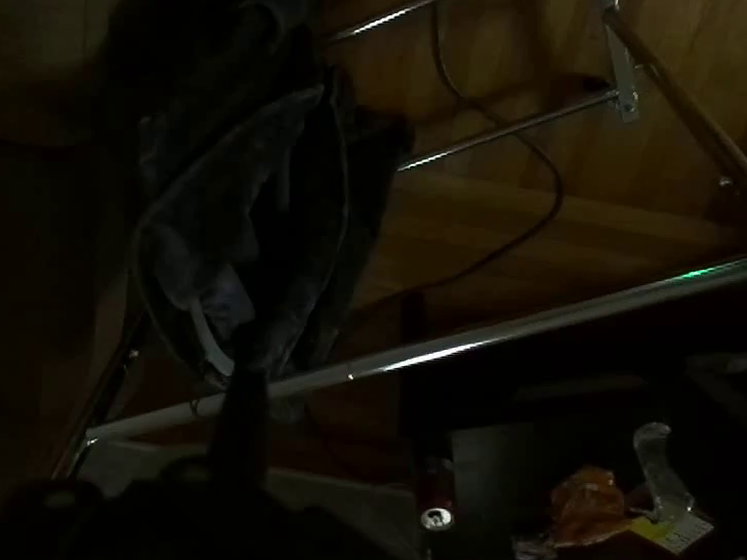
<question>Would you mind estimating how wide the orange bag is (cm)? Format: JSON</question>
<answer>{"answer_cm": 12}</answer>
